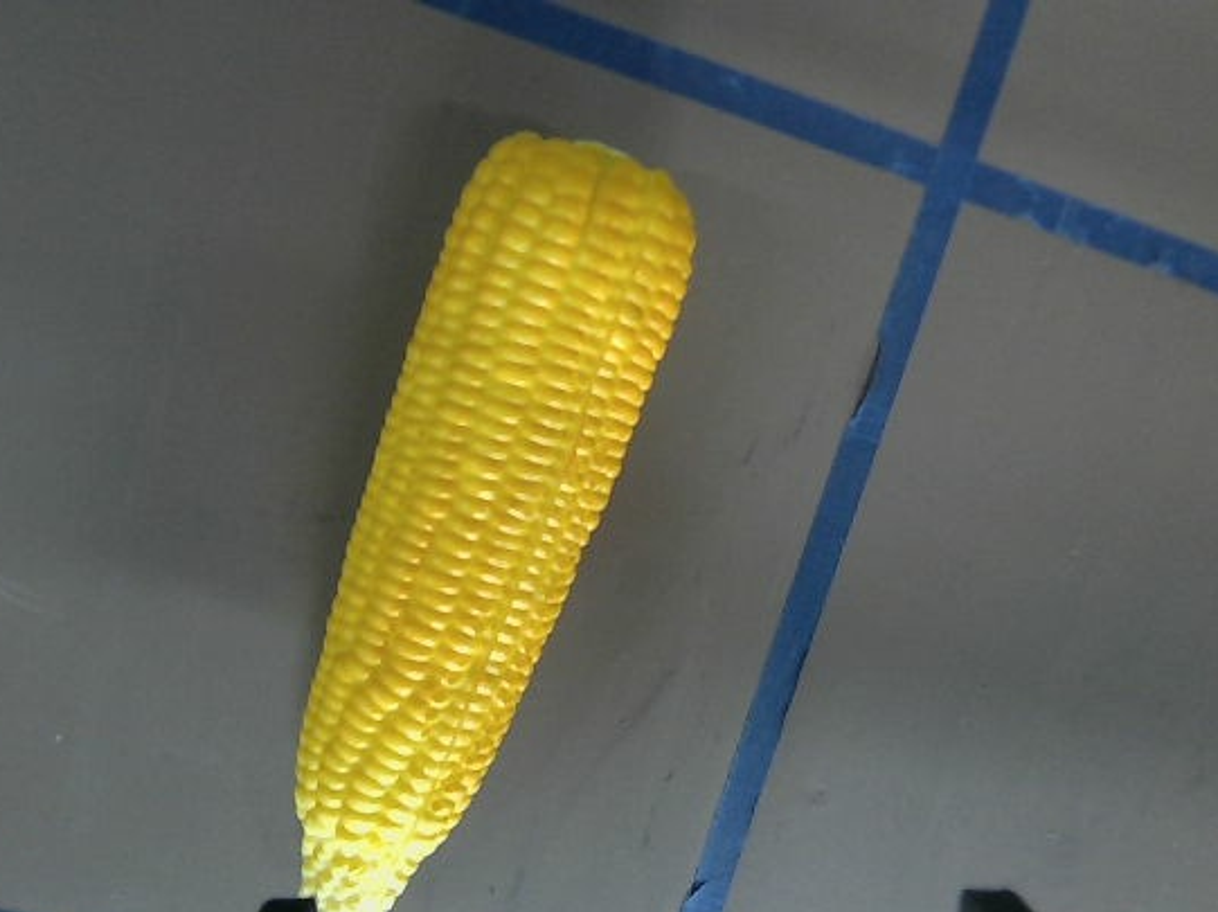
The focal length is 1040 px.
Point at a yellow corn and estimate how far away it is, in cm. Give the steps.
Pixel: (559, 280)
Edges: (359, 512), (570, 584)
Span in pixels = √((570 − 359)² + (584 − 512)²) = 223 px
Physical span ≈ 4.7 cm
Depth = focal length × physical span ÷ span in pixels = 1040 × 4.7 ÷ 223 = 21.9 cm
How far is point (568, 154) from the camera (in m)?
0.203
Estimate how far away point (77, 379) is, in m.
0.236
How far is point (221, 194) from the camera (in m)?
0.234
